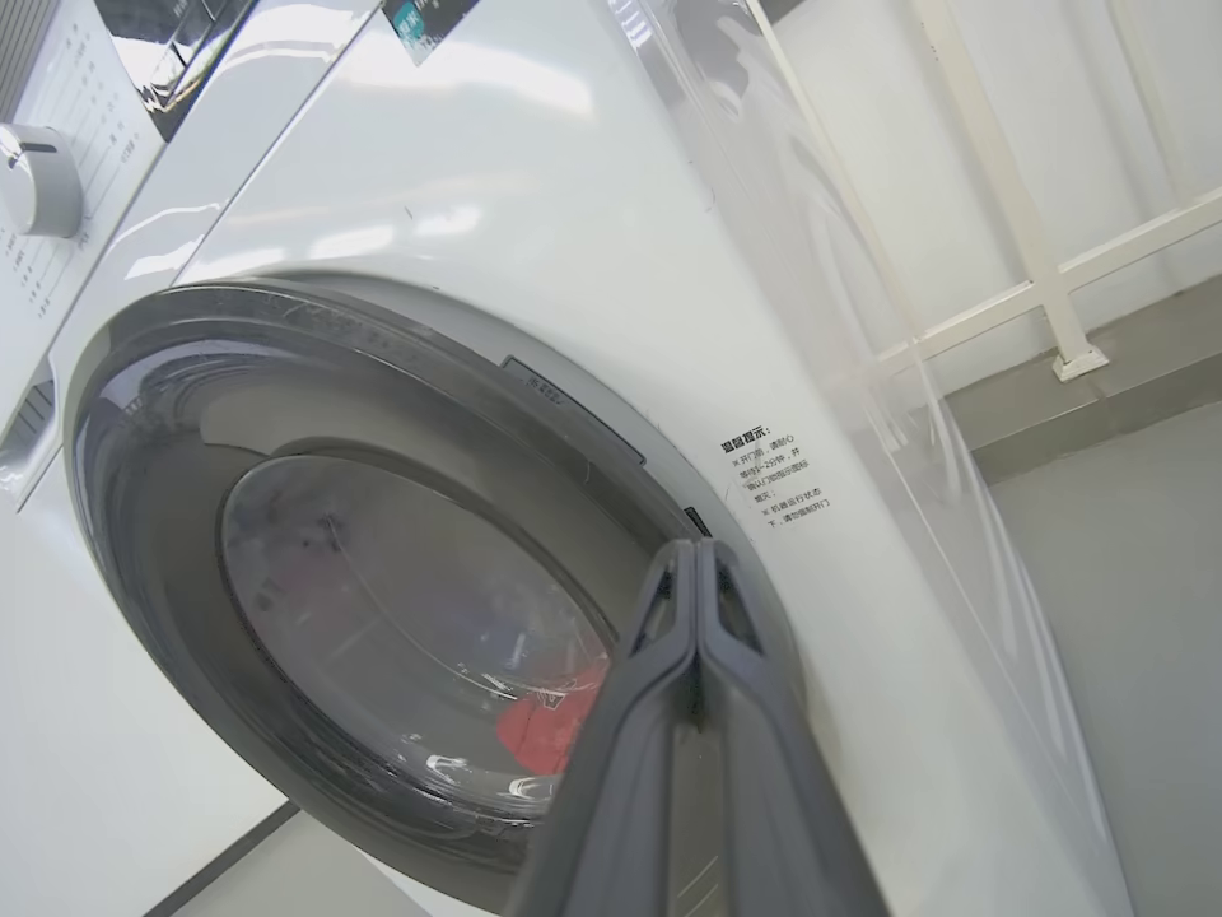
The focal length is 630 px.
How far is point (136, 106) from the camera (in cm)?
28.0
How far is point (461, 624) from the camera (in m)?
0.493
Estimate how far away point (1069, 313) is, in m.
1.053
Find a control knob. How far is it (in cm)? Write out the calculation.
Pixel: (33, 178)
Edges: (33, 126), (33, 236)
Size in pixels = 236 - 126 = 110 px
Actual size ≈ 5.4 cm
Distance from the camera = focal length · actual size / size in pixels = 630 · 5.4 / 110 = 30.9 cm
